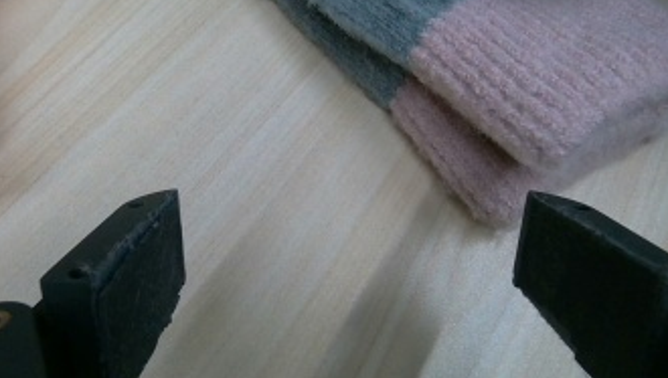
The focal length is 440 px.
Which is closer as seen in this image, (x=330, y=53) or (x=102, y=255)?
(x=102, y=255)

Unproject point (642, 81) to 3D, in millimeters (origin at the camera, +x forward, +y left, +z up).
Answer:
(128, -87, 30)

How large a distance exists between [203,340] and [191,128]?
64 millimetres

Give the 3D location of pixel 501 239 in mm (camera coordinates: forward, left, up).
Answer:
(137, -51, -15)

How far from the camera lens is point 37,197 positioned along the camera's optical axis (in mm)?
120

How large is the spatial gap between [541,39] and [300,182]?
0.083 meters

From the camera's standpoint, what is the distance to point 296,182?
133 millimetres

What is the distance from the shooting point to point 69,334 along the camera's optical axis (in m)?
0.061

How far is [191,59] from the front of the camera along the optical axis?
145 millimetres

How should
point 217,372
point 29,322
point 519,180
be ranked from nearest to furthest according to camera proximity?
point 29,322 → point 217,372 → point 519,180

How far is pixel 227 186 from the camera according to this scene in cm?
12.9

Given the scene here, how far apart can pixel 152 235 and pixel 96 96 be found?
81 millimetres

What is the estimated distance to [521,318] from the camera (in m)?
0.128

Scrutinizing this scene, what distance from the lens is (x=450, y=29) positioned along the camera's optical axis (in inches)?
5.30

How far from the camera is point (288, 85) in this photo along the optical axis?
147 millimetres

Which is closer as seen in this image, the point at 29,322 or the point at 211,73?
the point at 29,322

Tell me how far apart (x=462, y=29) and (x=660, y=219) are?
91mm
